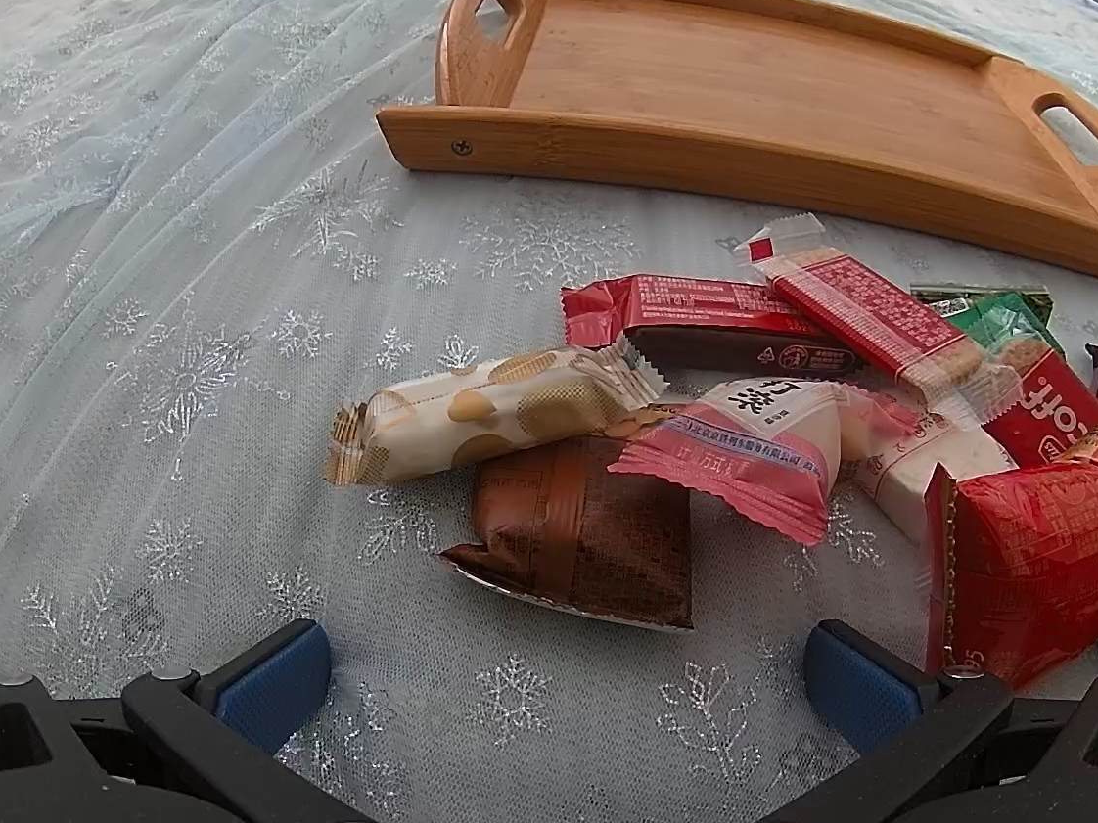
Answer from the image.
Counting pixel columns from the left edge, does the red nut bag at [1035, 554] come before the middle column?

no

If the robot turned its wrist camera as little as possible so that the red nut bag at [1035, 554] just slipped out of view, would it turn left or right?

left

